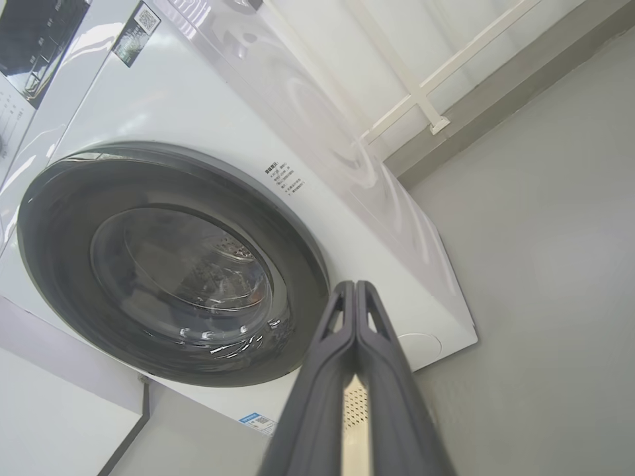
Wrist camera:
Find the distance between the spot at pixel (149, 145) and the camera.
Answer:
~16.2 in
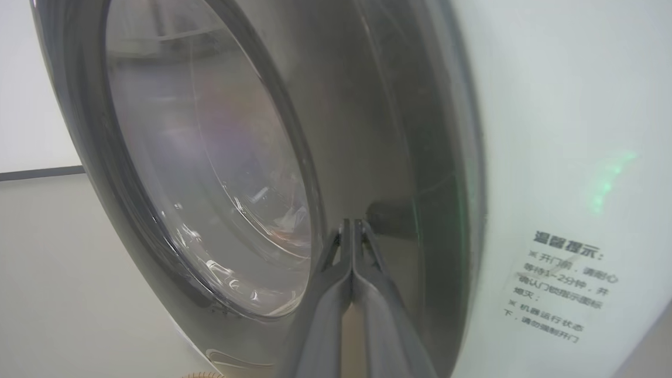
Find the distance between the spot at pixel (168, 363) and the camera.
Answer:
~22.3 in
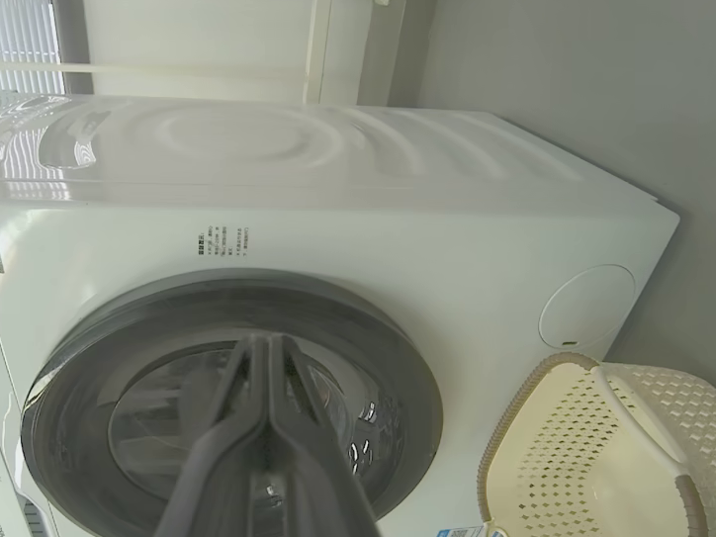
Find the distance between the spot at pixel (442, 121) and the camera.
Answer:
~29.7 in
